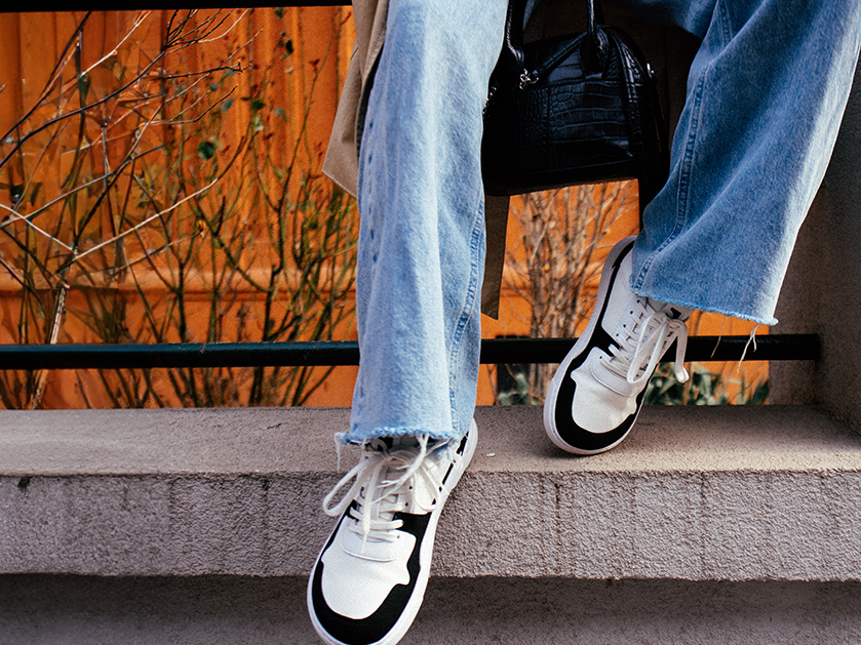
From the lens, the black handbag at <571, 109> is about 1050 mm away.
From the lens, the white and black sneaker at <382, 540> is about 943 mm away.
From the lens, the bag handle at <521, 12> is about 1117 mm away.
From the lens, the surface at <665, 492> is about 1016 mm away.
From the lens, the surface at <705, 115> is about 1056 mm away.
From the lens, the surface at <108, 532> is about 1056 mm away.
